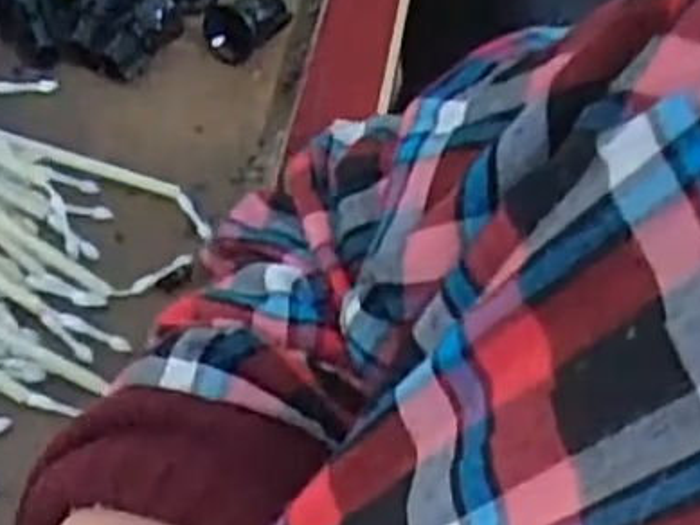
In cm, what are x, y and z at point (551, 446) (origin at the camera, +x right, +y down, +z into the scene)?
(3.4, 3.2, 18.9)

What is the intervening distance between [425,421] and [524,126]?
0.065m

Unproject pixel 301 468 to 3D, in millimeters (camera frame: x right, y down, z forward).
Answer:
(-12, 51, 269)

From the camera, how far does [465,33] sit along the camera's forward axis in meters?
1.076

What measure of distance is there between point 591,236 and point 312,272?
12.3 cm

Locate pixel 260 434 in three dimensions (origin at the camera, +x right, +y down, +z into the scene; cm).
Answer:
(-2.3, 4.4, 27.6)

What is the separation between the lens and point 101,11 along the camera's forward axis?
54.8 cm

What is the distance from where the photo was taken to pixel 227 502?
0.851 ft

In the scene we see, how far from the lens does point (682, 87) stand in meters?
0.206

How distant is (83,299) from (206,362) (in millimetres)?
169

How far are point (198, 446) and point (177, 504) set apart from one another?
0.054 ft

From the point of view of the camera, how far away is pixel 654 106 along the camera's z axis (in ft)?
0.684

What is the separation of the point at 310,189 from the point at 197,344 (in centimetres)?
6.5

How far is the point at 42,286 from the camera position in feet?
1.452

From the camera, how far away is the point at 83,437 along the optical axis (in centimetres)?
28.3

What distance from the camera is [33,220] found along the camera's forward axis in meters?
0.466

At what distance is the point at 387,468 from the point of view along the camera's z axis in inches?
8.79

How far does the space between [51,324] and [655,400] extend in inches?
11.86
